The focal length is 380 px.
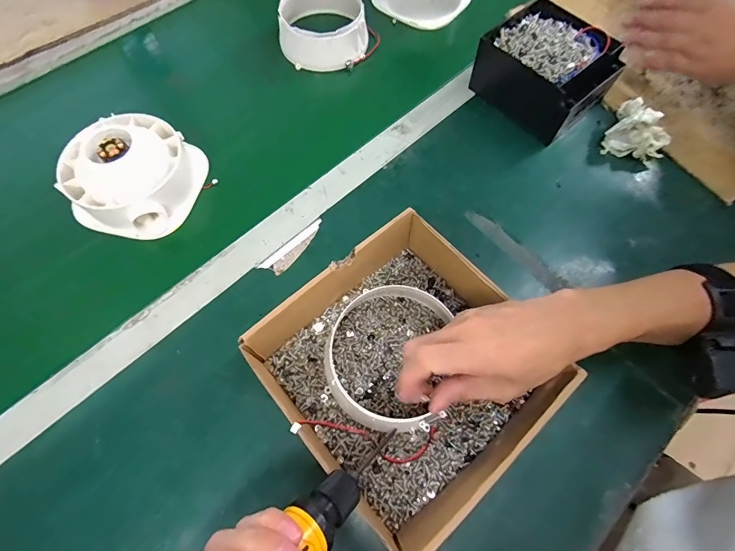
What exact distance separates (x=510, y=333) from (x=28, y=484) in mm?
420

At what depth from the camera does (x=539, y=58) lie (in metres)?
0.448

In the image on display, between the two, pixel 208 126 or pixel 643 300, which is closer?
pixel 643 300

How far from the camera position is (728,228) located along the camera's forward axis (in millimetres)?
444

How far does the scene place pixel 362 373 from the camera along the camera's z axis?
14.04 inches

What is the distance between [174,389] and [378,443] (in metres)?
0.196

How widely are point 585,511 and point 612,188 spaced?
35.2cm

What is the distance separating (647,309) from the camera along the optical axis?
0.937 feet

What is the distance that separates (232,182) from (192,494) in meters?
0.672

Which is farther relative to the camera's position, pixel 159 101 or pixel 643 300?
pixel 159 101

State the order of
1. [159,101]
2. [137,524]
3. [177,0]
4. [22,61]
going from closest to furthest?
[137,524], [22,61], [177,0], [159,101]

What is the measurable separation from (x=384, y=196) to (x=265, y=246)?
147 millimetres

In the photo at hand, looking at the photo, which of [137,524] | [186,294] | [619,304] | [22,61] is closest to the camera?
[619,304]

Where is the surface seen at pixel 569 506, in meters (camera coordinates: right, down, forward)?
(0.175, 0.201, 0.331)

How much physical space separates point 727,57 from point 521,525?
0.557 metres

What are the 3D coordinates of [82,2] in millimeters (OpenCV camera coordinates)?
(-430, -412, 575)

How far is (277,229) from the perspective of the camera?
423mm

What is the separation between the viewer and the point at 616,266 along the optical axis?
16.33 inches

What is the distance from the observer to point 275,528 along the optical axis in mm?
203

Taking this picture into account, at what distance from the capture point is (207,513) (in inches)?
12.57

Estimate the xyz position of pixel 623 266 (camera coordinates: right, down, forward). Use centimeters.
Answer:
(27.8, -0.9, 41.4)

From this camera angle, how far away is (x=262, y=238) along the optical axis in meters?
0.418

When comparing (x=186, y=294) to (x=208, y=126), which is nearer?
(x=186, y=294)
